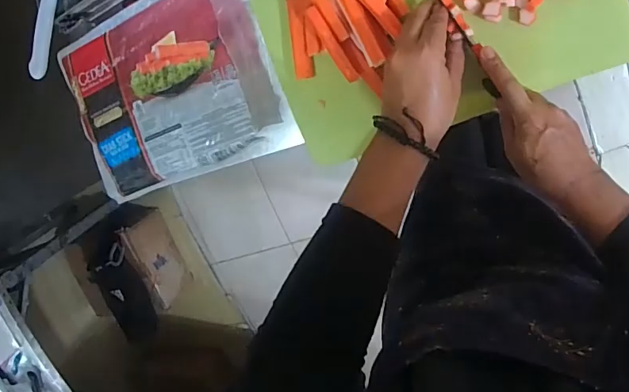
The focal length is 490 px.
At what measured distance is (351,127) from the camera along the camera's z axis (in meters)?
0.483

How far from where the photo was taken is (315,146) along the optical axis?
0.502m

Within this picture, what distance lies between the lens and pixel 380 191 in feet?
1.264

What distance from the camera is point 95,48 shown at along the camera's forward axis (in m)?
0.502

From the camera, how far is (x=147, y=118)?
0.507 meters

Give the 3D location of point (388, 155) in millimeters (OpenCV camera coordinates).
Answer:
(59, -33, 387)

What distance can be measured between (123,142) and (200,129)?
11.2cm

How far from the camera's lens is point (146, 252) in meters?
1.436

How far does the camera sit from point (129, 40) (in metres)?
0.489

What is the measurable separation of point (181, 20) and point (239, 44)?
0.068 m

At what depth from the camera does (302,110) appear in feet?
1.611

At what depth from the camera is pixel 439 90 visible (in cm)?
37.3

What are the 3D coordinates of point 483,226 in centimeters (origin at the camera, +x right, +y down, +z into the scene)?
(22.5, 4.3, 63.0)

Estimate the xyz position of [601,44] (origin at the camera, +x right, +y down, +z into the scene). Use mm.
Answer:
(262, -138, 378)
